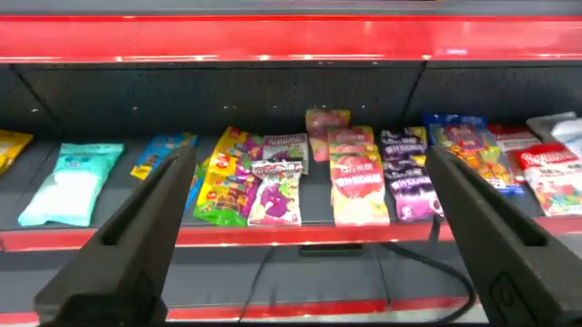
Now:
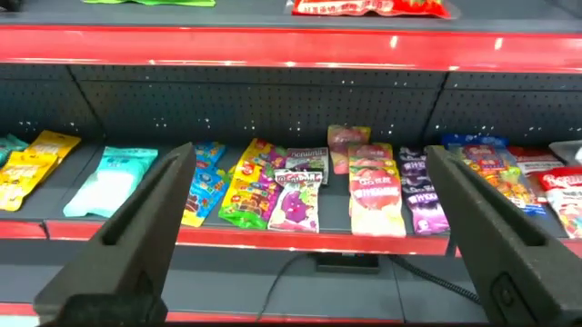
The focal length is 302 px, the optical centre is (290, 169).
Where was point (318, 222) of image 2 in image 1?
[300, 215]
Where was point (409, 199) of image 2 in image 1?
[392, 185]
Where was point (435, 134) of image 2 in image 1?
[416, 114]
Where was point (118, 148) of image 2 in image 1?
[77, 144]
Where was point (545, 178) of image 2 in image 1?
[523, 156]
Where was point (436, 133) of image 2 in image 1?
[417, 114]
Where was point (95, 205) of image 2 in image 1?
[55, 212]
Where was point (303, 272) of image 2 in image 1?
[287, 259]
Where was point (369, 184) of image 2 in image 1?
[351, 172]
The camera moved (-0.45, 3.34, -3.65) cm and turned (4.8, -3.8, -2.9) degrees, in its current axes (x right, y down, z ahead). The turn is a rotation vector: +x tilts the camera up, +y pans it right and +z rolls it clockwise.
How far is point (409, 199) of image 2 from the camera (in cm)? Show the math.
In image 1: (392, 185)
Lens distortion: small
With the camera's turn undone = (392, 185) rotated by (-4.8, 3.8, 2.9) degrees = (414, 217)
Disparity in y = 217 - 199 = 18 px
Pixels from centre = 217 - 169 = 48 px
Depth = (focal length · move down - pixels from centre · move ahead) / disparity = (302 · 3.34 - 48 · (-3.65)) / 18 = (1008.68 - (-175.2)) / 18 = 1183.88 / 18 = 65.8 cm
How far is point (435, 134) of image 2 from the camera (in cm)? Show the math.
In image 1: (416, 114)
Lens distortion: small
With the camera's turn undone = (416, 114) rotated by (-4.8, 3.8, 2.9) degrees = (441, 146)
Disparity in y = 146 - 134 = 12 px
Pixels from centre = 146 - 169 = -23 px
Depth = (focal length · move down - pixels from centre · move ahead) / disparity = (302 · 3.34 - (-23) · (-3.65)) / 12 = (1008.68 - 83.95) / 12 = 924.73 / 12 = 77.1 cm
